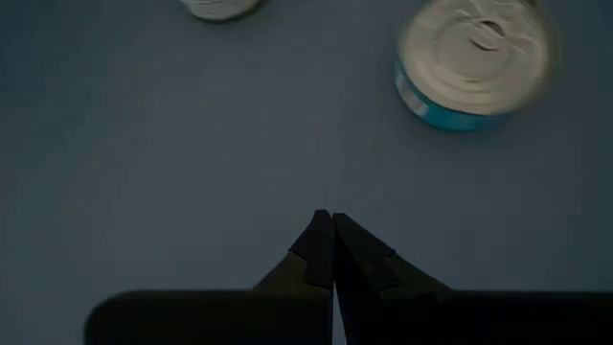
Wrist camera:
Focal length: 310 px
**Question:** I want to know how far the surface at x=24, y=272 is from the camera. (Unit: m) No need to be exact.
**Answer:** Around 0.22 meters.

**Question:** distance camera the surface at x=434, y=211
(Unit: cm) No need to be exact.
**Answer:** The surface at x=434, y=211 sits about 20 centimeters away.

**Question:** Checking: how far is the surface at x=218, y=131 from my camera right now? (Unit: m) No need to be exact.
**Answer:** Its depth is about 0.22 meters.

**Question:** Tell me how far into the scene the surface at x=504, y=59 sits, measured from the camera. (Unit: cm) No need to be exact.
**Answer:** The camera is 18 centimeters from the surface at x=504, y=59.

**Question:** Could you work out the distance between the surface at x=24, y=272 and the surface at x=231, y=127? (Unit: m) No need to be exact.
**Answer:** About 0.18 meters, straight-line.

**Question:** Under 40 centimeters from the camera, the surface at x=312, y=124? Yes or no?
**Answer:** Yes.

